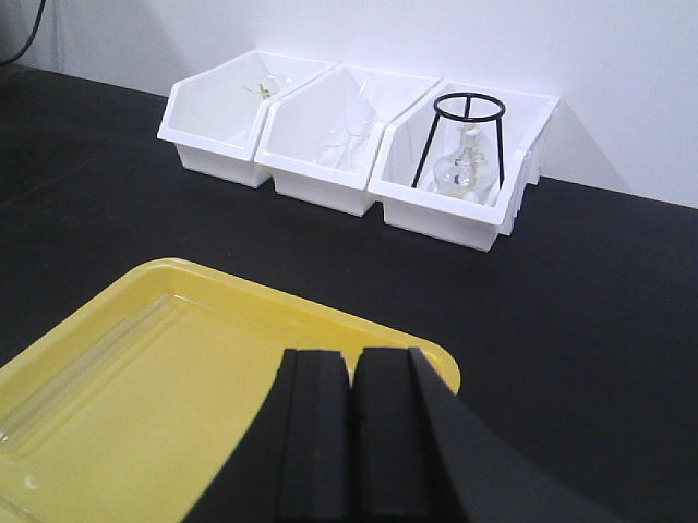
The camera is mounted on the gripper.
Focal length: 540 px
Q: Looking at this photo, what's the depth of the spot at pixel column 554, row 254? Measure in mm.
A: I'd estimate 600 mm.
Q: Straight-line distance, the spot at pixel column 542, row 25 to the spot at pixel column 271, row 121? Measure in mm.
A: I'd say 348 mm.
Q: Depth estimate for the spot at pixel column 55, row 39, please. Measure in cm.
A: It's about 107.6 cm away.
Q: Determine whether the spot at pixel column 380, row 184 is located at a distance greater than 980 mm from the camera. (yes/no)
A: no
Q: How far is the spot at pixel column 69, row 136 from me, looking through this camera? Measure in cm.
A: Looks like 87.0 cm.
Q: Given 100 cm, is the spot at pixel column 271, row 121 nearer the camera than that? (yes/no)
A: yes
